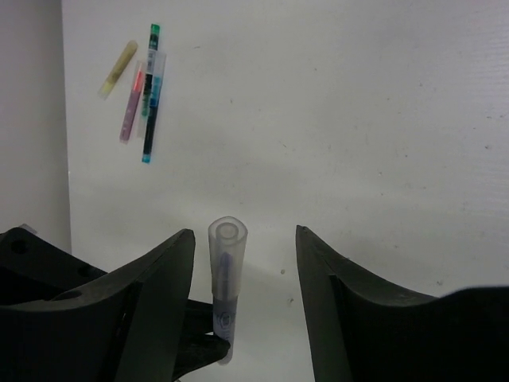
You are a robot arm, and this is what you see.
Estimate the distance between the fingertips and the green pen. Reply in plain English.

That's about 343 mm.

